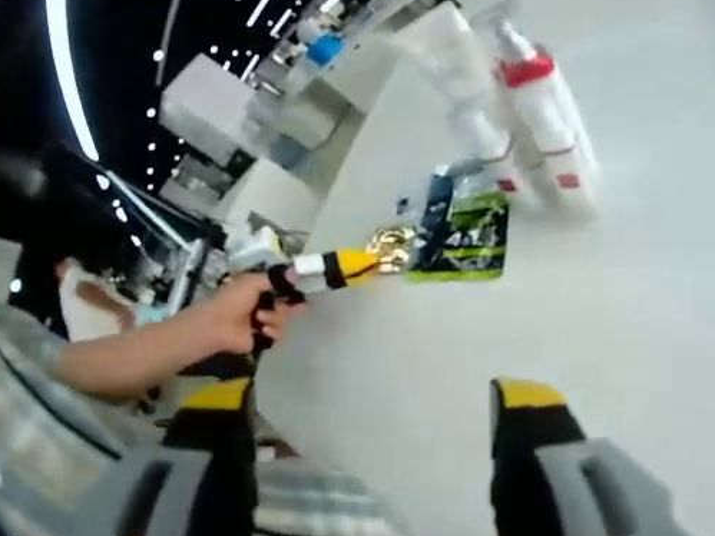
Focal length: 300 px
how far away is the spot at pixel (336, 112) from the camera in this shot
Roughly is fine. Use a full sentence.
The spot at pixel (336, 112) sits 3386 mm from the camera.

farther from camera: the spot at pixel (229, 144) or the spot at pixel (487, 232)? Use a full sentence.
Between the spot at pixel (229, 144) and the spot at pixel (487, 232), the one lying at greater depth is the spot at pixel (229, 144).

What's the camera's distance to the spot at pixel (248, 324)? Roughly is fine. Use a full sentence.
The range from the camera to the spot at pixel (248, 324) is 341 mm.

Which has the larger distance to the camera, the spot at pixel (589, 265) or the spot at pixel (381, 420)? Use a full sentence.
Comparing the spot at pixel (589, 265) with the spot at pixel (381, 420), the object at greater depth is the spot at pixel (381, 420).

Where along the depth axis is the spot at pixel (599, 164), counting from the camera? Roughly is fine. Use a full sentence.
The spot at pixel (599, 164) lies at roughly 197 mm from the camera.

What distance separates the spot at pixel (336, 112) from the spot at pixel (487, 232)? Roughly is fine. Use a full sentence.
A string stretched from the spot at pixel (336, 112) to the spot at pixel (487, 232) would measure 3673 mm.

